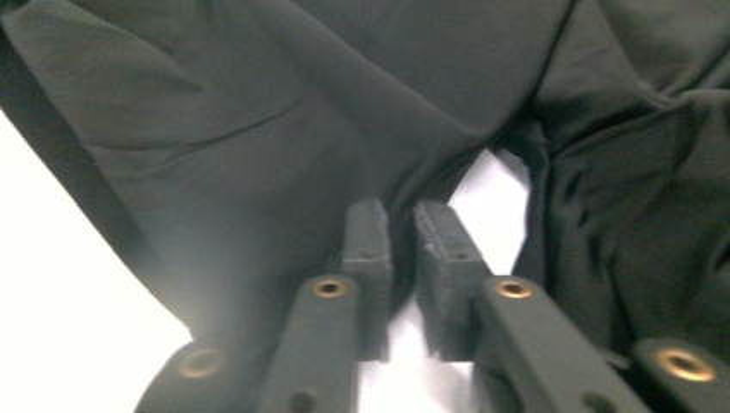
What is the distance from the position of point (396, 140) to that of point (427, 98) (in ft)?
0.064

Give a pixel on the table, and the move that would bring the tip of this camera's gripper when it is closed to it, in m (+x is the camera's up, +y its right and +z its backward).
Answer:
(491,195), offset (0.010, 0.028, 0.004)

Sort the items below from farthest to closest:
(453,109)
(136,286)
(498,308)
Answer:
(453,109)
(136,286)
(498,308)

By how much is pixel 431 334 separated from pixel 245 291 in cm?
4.8

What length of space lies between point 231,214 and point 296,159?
1.02 inches

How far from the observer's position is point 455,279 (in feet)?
0.230

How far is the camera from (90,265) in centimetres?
10.9

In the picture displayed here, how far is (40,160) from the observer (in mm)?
126

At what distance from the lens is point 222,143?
0.119m

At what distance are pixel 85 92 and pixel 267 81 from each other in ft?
0.203

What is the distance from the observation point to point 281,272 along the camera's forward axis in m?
0.099

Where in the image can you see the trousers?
[293,110]

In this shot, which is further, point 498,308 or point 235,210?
point 235,210

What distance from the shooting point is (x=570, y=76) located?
0.115 metres

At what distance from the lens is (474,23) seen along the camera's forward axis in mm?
134

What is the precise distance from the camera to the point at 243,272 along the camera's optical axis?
98 mm

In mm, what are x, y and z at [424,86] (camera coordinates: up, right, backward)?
(41, 20, -128)

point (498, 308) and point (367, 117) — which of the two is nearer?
point (498, 308)

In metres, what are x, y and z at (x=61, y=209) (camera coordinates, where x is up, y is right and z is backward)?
(-0.001, -0.096, -0.118)
